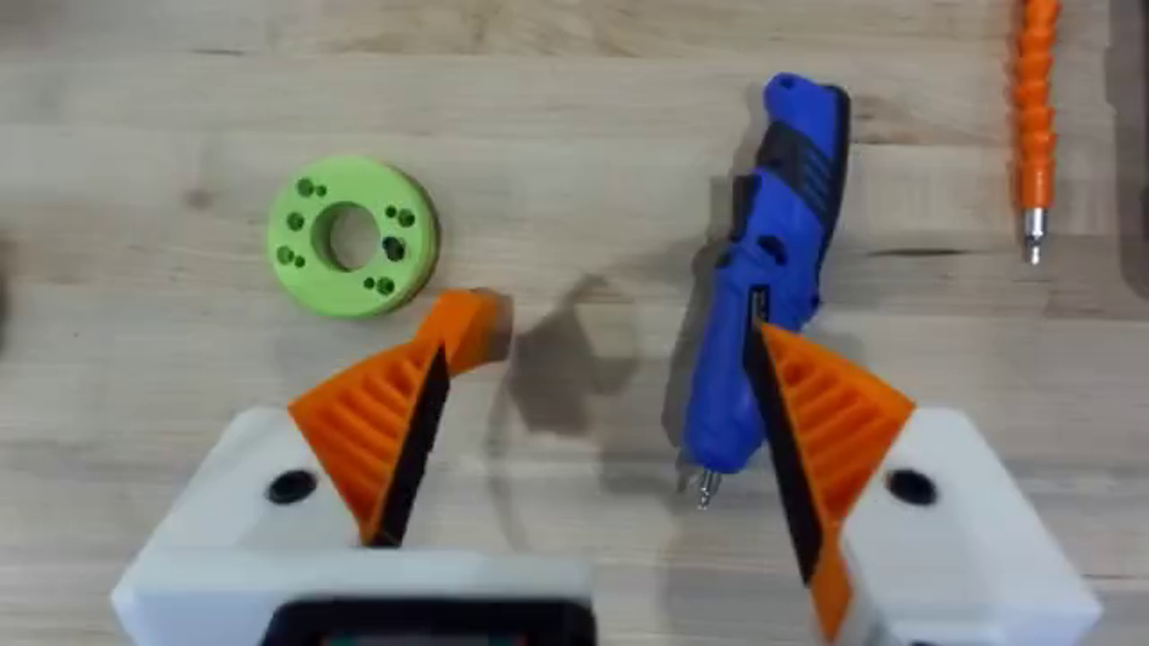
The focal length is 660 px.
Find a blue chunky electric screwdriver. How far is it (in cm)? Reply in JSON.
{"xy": [787, 196], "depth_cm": 32.5}
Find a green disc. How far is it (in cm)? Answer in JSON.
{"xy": [342, 182], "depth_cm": 35.3}
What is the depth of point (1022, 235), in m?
0.36
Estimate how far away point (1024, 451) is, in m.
0.36
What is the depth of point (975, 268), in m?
0.36
